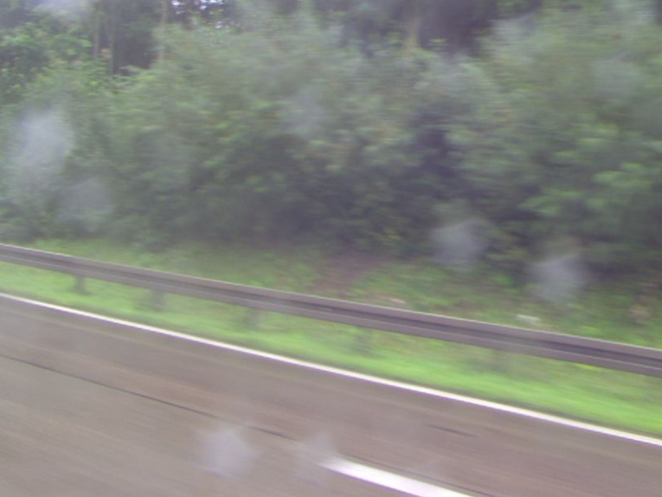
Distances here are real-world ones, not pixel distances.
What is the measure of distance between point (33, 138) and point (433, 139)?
11.8m

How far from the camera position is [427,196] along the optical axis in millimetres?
16804

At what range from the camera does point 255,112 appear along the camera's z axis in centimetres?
1560

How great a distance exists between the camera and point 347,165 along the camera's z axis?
16704 mm

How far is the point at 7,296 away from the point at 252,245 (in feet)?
19.2

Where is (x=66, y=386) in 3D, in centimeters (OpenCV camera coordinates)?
(-233, 118, 790)

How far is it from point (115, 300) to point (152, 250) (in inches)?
205

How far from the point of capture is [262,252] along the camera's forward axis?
1902cm

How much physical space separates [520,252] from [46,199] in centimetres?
1396

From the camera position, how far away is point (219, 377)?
9068 millimetres

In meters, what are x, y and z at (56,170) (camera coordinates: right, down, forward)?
(-6.93, -1.93, 22.77)

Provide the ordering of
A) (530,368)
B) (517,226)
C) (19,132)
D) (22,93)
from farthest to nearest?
(22,93) → (19,132) → (517,226) → (530,368)

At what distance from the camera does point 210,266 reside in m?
19.1

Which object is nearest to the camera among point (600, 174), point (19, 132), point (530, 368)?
point (530, 368)

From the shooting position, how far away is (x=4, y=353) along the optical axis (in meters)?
9.12

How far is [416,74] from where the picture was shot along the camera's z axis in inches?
672

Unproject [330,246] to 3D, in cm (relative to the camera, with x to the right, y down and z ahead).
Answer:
(2, -4, 1797)

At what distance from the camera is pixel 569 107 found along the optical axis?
14723 mm

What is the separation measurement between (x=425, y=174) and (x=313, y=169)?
2.27m

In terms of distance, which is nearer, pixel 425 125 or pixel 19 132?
pixel 425 125

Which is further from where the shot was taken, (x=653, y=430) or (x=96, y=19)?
(x=96, y=19)

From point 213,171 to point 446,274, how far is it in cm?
475
